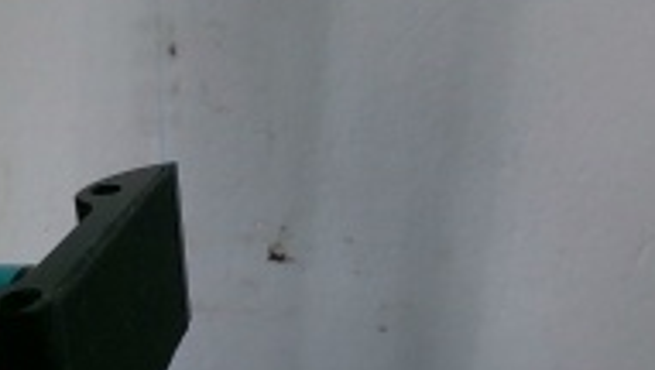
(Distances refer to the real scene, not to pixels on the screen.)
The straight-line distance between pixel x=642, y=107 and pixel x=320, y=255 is 0.113 m.
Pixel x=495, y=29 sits 0.230 m from the camera.
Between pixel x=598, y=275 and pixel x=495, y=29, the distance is 0.085 m.
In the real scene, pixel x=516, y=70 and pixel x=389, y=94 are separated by 0.041 m, point to point.
